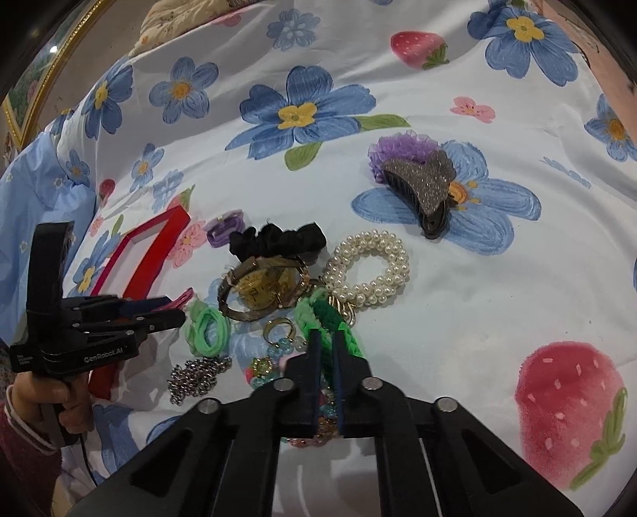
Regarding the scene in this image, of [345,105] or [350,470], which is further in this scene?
[345,105]

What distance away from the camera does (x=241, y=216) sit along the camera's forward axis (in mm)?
251

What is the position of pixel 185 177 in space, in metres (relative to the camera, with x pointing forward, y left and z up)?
(0.407, 0.276, 0.191)

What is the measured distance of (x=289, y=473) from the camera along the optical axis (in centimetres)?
9.5

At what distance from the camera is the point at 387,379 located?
125 millimetres

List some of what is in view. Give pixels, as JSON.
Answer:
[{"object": "pearl bracelet", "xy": [370, 266]}, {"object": "green braided band", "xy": [331, 322]}]

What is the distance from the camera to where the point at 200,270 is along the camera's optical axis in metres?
0.24

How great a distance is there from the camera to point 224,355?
16.9 cm

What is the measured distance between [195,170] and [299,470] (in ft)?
1.62

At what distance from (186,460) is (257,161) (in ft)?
1.20

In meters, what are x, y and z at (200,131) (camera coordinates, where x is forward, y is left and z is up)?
(0.438, 0.280, 0.322)

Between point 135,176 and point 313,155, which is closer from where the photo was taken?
point 313,155

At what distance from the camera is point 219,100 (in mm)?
394

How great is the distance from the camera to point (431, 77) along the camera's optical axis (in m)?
0.31

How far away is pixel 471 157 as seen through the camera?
21.6cm

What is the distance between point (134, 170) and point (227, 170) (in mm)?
404

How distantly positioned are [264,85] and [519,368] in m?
0.57

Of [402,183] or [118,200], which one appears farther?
[118,200]
